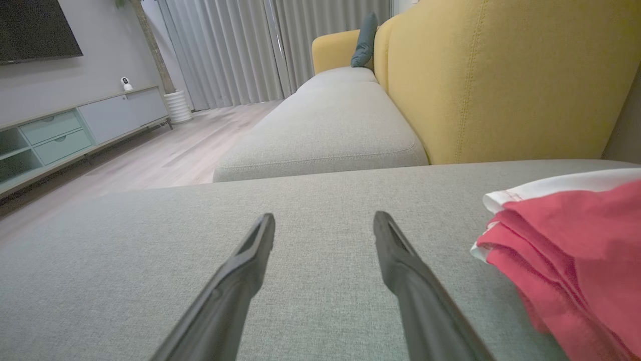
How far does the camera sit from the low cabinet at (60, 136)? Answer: 1.767 m
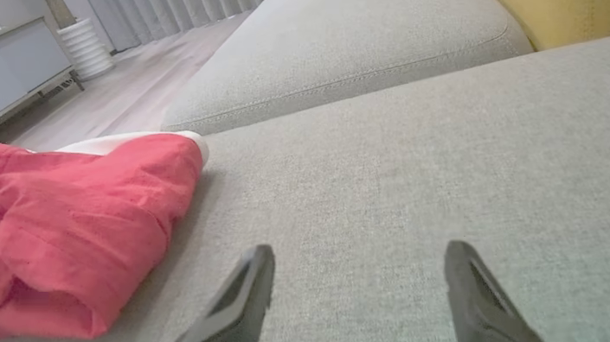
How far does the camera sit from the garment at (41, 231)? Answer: 0.202 m
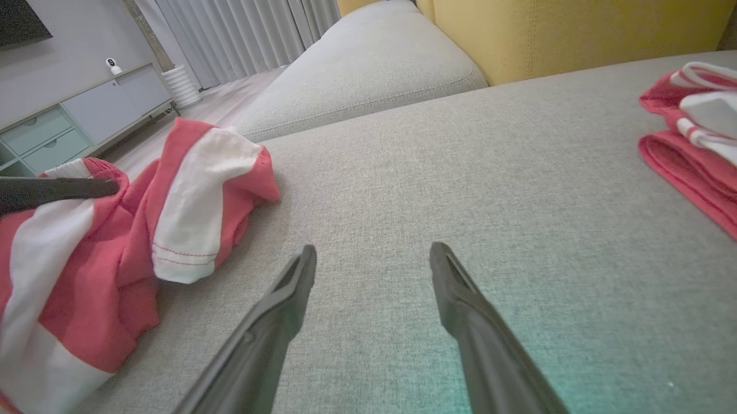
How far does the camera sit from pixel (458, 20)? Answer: 0.748 m
